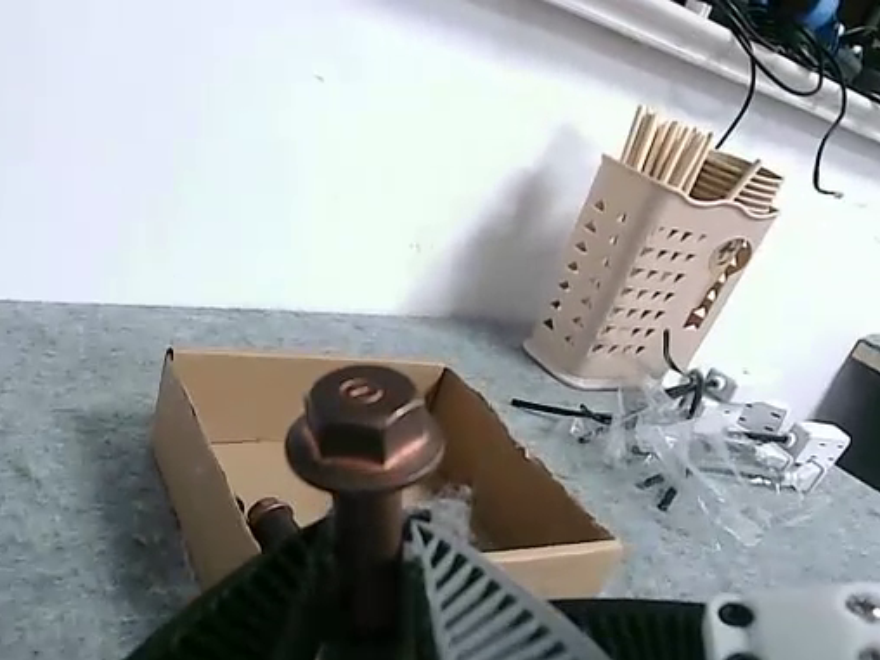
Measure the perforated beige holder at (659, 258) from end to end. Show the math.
Physical size ≈ 15.0 cm
Opposite edges: (604, 387), (685, 196)
Size in pixels = √((685 − 604)² + (387 − 196)²) = 207 px
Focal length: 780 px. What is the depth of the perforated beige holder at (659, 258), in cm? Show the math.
Depth = focal length × physical size / size in pixels = 780 × 15.0 / 207 = 56.5 cm
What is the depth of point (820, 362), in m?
1.062
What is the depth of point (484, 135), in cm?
55.9
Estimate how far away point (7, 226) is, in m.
0.417
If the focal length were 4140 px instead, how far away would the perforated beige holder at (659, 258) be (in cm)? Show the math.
Depth = focal length × physical size / size in pixels = 4140 × 15.0 / 207 = 300.0 cm
